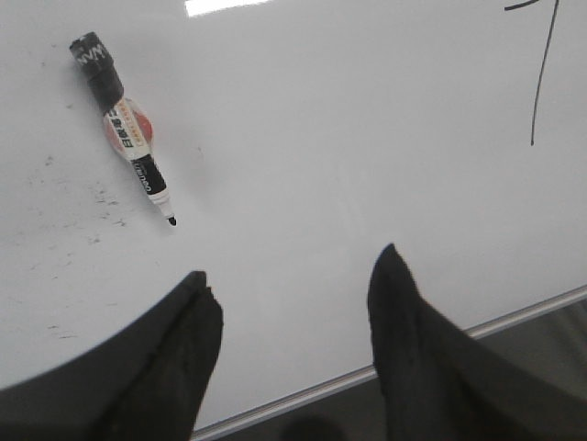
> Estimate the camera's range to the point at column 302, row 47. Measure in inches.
13.0 in
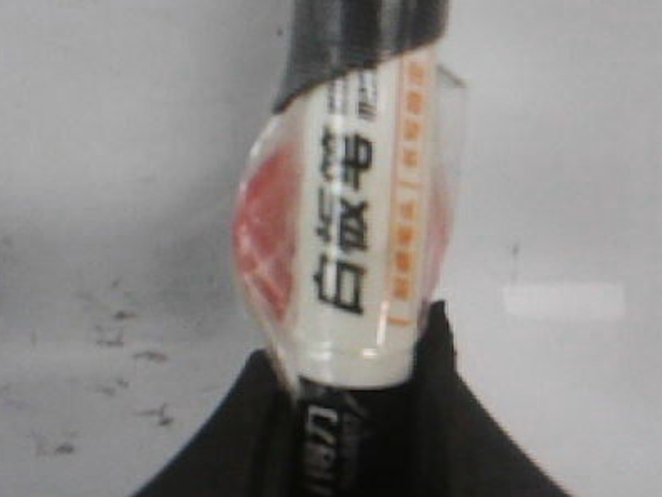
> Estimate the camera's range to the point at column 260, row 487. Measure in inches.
3.3 in
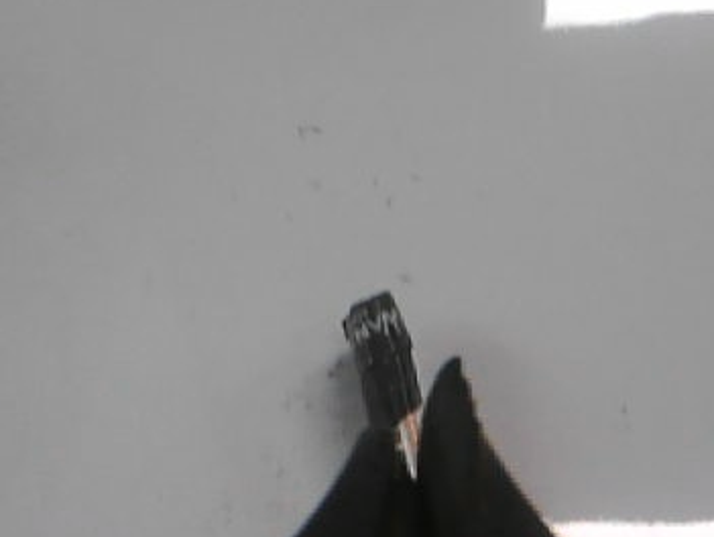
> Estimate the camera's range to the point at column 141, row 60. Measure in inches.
15.9 in
